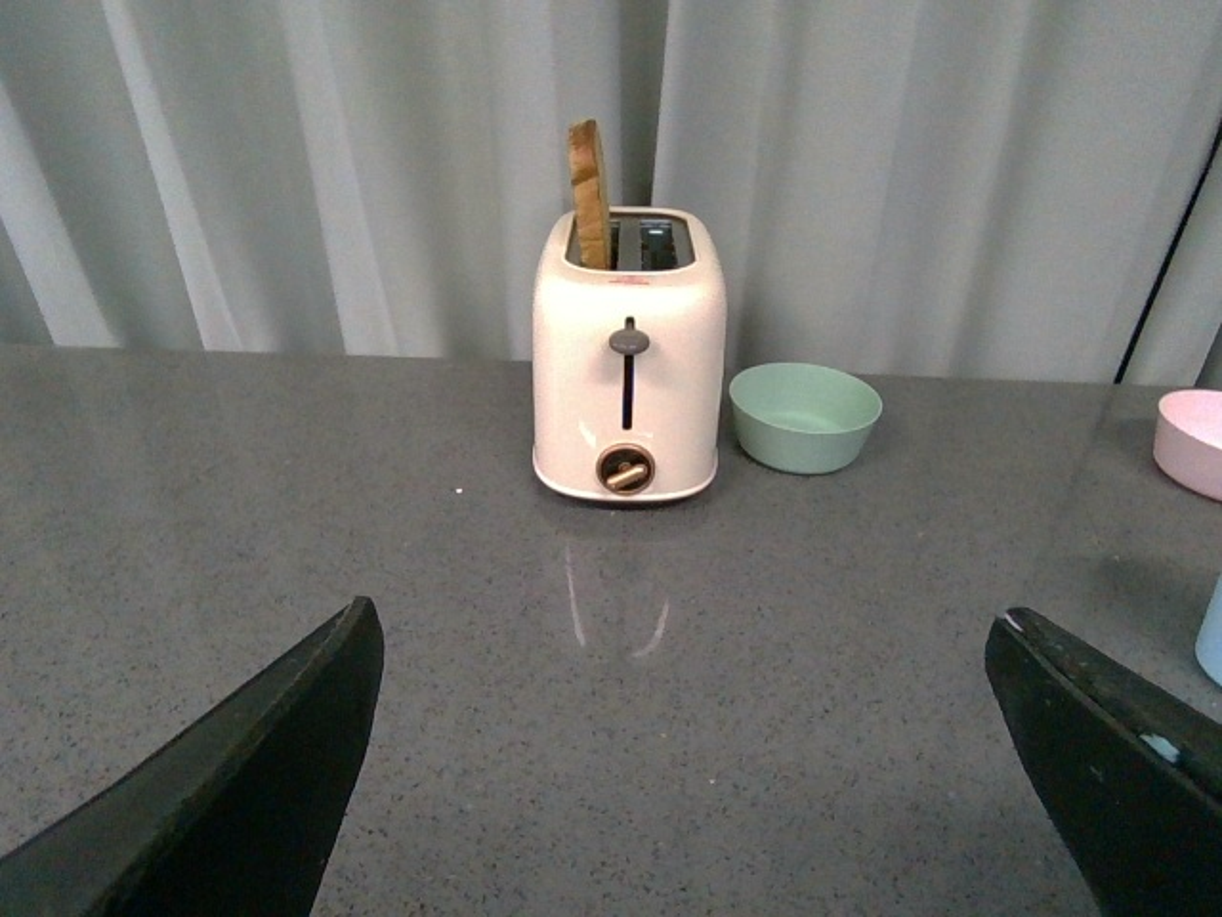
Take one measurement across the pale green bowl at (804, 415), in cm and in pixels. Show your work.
Physical span ≈ 11.5 cm
Opposite edges: (734, 418), (879, 418)
Span in the image = 879 - 734 = 145 px
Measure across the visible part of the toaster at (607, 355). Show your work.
Physical span ≈ 12.2 cm
Opposite edges: (533, 355), (722, 355)
Span in the image = 722 - 533 = 189 px
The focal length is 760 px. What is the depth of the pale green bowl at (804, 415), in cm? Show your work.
Depth = focal length · physical span / span in the image = 760 · 11.5 / 145 = 60.3 cm
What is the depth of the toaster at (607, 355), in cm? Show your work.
Depth = focal length · physical span / span in the image = 760 · 12.2 / 189 = 49.1 cm
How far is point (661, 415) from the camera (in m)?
0.494
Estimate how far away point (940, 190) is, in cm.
67.0
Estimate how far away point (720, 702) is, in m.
0.402
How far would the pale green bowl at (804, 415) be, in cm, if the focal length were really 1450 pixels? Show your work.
Depth = focal length · physical span / span in the image = 1450 · 11.5 / 145 = 115.0 cm
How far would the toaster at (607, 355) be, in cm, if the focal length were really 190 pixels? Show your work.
Depth = focal length · physical span / span in the image = 190 · 12.2 / 189 = 12.3 cm
